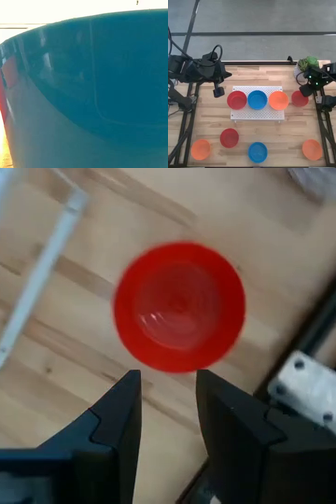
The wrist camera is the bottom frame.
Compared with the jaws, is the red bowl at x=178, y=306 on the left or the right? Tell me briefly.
Right, judging by the image.

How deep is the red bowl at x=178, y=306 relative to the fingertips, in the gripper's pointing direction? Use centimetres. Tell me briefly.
The red bowl at x=178, y=306: 20.5 cm.

